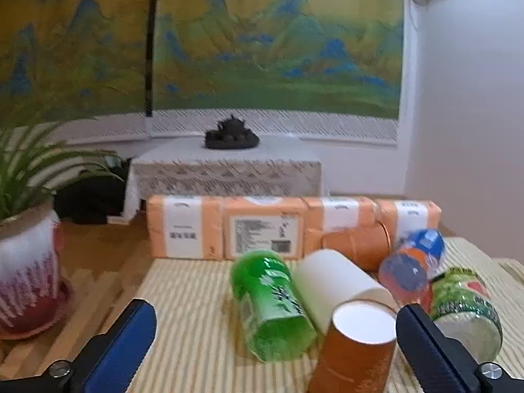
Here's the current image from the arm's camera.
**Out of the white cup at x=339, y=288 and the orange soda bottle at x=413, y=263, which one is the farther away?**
the orange soda bottle

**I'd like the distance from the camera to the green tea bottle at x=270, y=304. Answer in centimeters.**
26.6 centimeters

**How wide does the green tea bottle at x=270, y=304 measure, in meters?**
0.056 meters

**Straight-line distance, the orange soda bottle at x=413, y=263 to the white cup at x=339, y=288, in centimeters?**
12.6 centimeters

